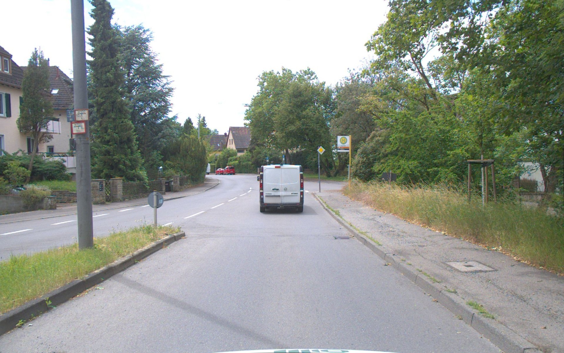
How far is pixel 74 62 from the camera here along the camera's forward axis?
27.0 ft

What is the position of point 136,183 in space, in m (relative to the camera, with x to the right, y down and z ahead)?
(-9.94, 0.63, 31.38)

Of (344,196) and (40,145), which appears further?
(40,145)

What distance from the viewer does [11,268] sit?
6444 millimetres

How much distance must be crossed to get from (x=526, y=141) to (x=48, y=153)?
127 feet

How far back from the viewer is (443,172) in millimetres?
18417

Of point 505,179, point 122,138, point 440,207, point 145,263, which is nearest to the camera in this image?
point 145,263

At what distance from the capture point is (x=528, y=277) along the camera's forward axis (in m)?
6.19

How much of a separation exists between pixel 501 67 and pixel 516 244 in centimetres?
424

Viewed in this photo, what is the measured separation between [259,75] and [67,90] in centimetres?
3326

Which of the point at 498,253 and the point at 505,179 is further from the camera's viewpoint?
the point at 505,179

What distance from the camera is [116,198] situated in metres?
28.9

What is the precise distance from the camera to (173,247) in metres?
10.2

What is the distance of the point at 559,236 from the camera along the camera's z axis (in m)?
7.36

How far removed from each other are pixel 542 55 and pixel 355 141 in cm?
2638

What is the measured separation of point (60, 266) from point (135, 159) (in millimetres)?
27340

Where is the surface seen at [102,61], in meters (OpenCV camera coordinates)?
(-12.21, -7.04, 31.40)

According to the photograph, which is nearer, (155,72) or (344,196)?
(344,196)

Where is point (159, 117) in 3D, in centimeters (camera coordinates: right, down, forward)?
(-1214, -508, 4526)

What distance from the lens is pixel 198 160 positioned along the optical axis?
153 feet

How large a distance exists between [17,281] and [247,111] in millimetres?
69973

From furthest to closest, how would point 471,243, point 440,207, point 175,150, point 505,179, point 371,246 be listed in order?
point 175,150, point 505,179, point 440,207, point 371,246, point 471,243

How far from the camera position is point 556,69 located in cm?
656
